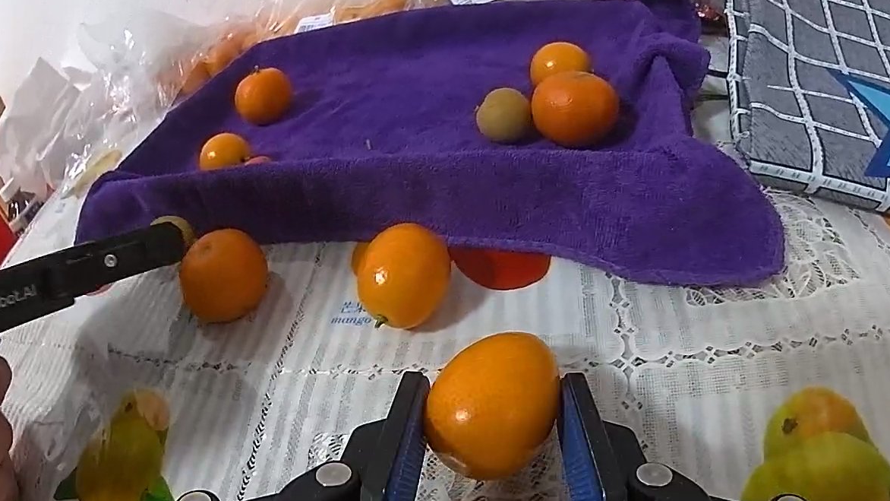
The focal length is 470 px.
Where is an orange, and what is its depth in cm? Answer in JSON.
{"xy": [490, 406], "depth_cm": 9.8}
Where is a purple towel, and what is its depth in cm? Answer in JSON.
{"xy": [377, 141], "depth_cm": 24.5}
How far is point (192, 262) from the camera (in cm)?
16.2
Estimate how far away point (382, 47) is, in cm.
32.9
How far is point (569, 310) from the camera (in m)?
0.158
